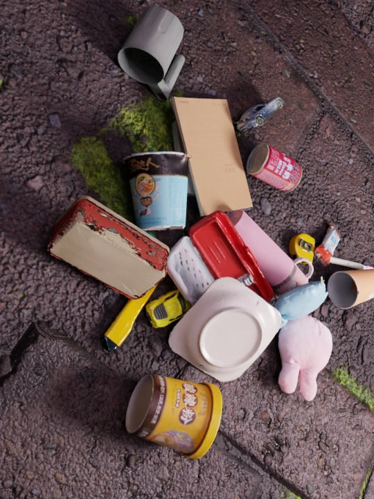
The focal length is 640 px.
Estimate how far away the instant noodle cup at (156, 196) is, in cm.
103.8
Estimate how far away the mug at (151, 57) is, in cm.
109.9
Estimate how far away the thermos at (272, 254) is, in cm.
117.9
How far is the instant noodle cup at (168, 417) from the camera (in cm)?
98.2
